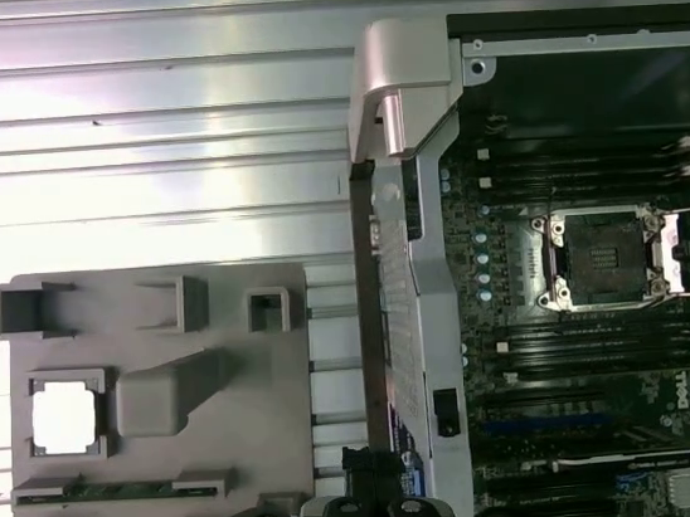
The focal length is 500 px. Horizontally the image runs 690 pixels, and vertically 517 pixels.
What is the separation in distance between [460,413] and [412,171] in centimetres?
10.7

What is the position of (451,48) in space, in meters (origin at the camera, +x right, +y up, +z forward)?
(0.046, 0.090, 0.217)

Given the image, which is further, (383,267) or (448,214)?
(448,214)

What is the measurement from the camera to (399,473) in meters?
0.14

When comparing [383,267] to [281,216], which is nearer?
[383,267]

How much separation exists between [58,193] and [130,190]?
0.178 ft

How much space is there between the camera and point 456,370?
0.20 meters

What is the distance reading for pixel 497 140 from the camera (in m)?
0.37

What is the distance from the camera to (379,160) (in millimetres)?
319

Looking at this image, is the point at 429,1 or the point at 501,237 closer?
the point at 501,237

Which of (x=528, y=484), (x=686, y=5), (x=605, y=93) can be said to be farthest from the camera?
(x=528, y=484)

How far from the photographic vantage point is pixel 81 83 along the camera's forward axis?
1.253ft

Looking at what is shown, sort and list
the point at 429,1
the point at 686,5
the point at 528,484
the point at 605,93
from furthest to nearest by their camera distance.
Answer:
the point at 429,1, the point at 528,484, the point at 605,93, the point at 686,5

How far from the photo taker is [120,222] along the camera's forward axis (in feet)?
1.22

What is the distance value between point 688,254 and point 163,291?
387 millimetres

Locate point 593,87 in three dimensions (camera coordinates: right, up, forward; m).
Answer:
(0.136, 0.093, 0.275)

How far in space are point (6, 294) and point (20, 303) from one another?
13 mm

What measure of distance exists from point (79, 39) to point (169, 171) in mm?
124

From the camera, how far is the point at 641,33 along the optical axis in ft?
0.72

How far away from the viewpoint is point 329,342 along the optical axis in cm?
37.0

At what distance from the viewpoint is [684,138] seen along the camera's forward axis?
0.35 meters

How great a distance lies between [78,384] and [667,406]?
0.42 metres

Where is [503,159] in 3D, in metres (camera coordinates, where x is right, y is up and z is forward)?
(0.114, 0.072, 0.364)
